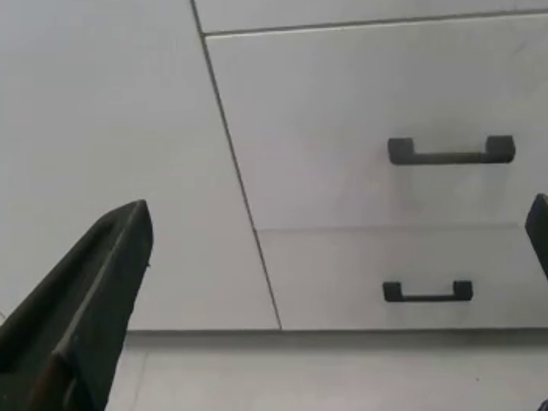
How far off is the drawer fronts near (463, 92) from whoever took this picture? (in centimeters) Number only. 41.5
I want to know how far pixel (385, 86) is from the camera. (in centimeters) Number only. 41.8
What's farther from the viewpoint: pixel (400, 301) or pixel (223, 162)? pixel (400, 301)
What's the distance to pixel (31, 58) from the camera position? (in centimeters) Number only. 43.0
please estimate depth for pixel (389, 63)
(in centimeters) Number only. 40.2
